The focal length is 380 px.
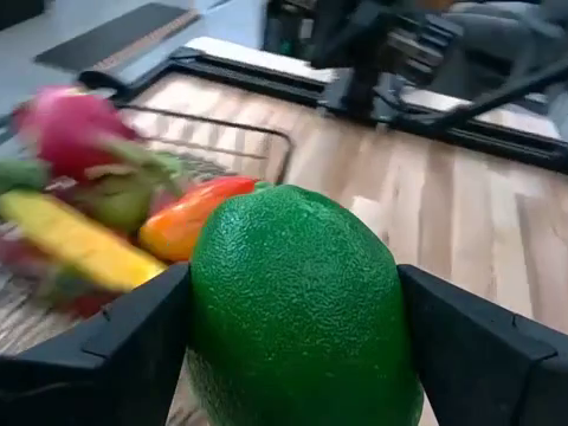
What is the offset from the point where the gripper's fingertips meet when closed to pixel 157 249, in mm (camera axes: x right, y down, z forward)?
(-116, 12, 221)

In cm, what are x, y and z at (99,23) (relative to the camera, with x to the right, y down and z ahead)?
(-145.0, -149.6, 294.3)

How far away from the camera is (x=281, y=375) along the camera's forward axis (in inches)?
3.22

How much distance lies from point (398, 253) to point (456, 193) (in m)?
0.167

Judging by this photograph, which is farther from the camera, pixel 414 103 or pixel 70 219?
pixel 414 103

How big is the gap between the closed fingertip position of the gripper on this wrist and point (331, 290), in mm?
25

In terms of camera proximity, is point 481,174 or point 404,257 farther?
point 481,174

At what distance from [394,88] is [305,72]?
185mm

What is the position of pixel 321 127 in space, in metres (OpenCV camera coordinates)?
(0.062, -0.144, 0.652)

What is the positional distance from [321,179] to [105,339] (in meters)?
0.503

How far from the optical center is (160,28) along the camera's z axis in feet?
9.712

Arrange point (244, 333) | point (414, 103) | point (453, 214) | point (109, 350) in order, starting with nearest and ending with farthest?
point (109, 350), point (244, 333), point (453, 214), point (414, 103)

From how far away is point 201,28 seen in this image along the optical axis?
9.909 ft

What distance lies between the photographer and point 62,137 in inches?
12.90

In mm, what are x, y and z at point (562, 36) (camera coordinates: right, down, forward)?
(1072, -681, 1518)

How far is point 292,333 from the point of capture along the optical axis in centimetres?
8.2

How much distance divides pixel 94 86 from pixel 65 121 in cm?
34.2

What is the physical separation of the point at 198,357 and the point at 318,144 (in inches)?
21.48

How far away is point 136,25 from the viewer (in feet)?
9.742

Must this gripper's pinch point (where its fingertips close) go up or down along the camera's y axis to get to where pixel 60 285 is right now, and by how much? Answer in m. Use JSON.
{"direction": "down", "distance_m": 0.040}

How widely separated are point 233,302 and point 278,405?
2.4 cm

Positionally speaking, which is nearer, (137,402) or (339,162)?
(137,402)

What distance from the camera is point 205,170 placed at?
53.3cm

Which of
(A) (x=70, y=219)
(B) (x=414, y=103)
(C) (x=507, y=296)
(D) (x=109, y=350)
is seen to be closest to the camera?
(D) (x=109, y=350)

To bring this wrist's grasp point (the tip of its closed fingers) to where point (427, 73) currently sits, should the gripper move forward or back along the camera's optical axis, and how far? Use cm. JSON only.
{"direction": "forward", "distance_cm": 22.5}

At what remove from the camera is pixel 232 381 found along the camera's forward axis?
0.282ft

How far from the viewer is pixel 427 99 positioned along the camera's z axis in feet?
2.338
